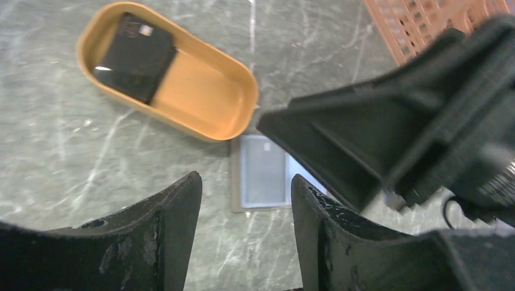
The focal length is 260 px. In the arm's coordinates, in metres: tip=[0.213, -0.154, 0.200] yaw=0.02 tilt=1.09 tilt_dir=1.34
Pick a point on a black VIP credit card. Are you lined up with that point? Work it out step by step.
Black VIP credit card: pixel (131, 69)
Going straight down, the gripper lands at: (184, 181)
Offset right in the image ≈ -0.068 m
Offset up in the image ≈ 0.118 m
Image right, in the arm's axes = (cos(yaw), sin(yaw)) = (cos(0.02), sin(0.02)) = (1.000, 0.020)
Image up, in the arm's axes = (-sin(yaw), cos(yaw)) = (-0.020, 1.000)
Move = offset right × image right + offset up × image up = -0.068 × (1.000, 0.020) + 0.118 × (-0.020, 1.000) = (-0.070, 0.117) m
Goal = tip + move = (0.213, -0.154) + (-0.070, 0.117) = (0.143, -0.037) m
Distance to move = √((-0.070)² + 0.117²) = 0.136 m
Lined up (within 0.02 m)? 0.136 ≥ 0.02, so no
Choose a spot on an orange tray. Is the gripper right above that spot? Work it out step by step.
Orange tray: pixel (204, 100)
Going straight down, the gripper lands at: (184, 181)
Offset right in the image ≈ 0.020 m
Offset up in the image ≈ 0.104 m
Image right, in the arm's axes = (cos(yaw), sin(yaw)) = (cos(0.02), sin(0.02)) = (1.000, 0.020)
Image up, in the arm's axes = (-sin(yaw), cos(yaw)) = (-0.020, 1.000)
Move = offset right × image right + offset up × image up = 0.020 × (1.000, 0.020) + 0.104 × (-0.020, 1.000) = (0.018, 0.104) m
Goal = tip + move = (0.213, -0.154) + (0.018, 0.104) = (0.231, -0.050) m
Distance to move = √(0.018² + 0.104²) = 0.106 m
Lined up (within 0.02 m)? 0.106 ≥ 0.02, so no
